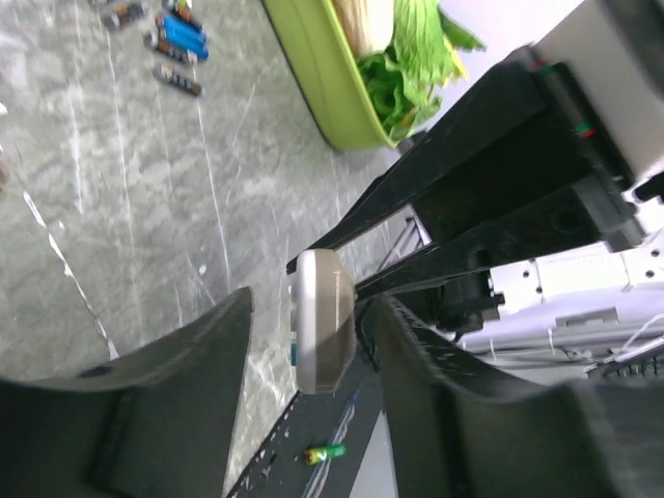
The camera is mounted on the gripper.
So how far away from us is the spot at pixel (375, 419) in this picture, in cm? Its depth is about 45.3 cm.
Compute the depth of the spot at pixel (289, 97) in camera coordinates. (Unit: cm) Its depth is about 46.6 cm.
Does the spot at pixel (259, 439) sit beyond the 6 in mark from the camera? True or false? True
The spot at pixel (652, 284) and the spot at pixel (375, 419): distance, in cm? Best guess: 31.7 cm.
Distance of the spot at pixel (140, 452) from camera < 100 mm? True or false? True
